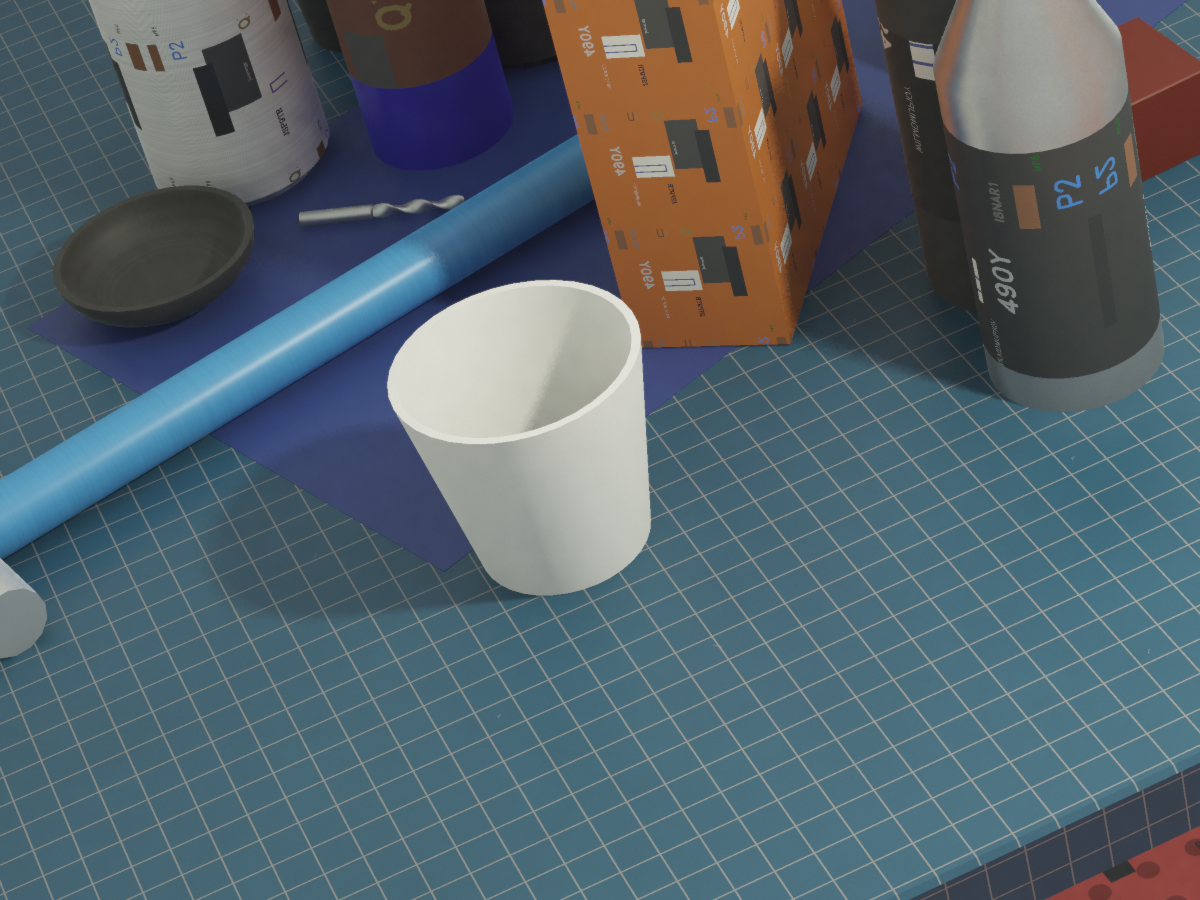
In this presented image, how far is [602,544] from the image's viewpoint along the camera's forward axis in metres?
1.114

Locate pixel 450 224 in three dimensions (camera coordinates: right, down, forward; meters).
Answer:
(-0.057, -0.085, 1.266)

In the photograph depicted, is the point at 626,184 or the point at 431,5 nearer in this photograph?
the point at 626,184

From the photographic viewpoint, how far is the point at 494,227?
4.162ft

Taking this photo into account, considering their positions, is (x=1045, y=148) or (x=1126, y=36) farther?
(x=1126, y=36)

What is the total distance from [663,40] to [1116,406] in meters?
0.198

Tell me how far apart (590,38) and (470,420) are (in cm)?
13.6

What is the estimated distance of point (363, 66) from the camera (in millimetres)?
1321

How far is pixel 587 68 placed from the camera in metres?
1.144

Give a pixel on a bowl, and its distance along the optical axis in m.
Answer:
(155,256), 1.332 m

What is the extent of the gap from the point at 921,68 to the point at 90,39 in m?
0.490

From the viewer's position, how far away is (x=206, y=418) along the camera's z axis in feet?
4.014

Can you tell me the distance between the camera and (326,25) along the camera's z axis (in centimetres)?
142.2

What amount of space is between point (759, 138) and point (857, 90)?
149 mm

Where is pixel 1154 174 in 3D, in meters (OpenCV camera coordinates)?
(0.205, -0.102, 1.235)

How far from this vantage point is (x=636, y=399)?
43.09 inches

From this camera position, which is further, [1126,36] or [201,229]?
[201,229]

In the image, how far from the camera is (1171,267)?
3.909ft
